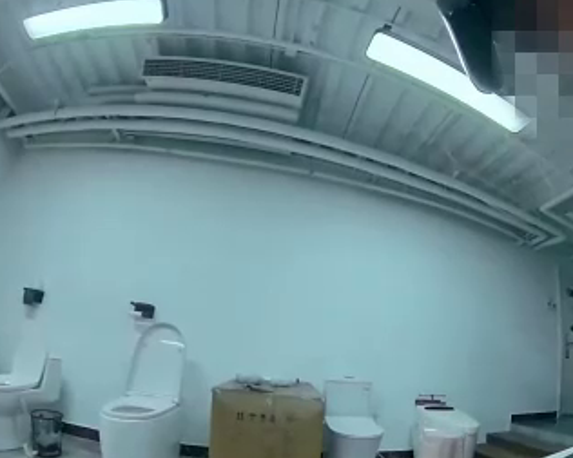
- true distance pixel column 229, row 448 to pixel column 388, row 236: 2.4 m.
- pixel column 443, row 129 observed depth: 2.5 m.
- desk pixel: Not in this picture.
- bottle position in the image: Can't see any bottle.
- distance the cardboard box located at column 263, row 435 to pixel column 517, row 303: 3.3 m.
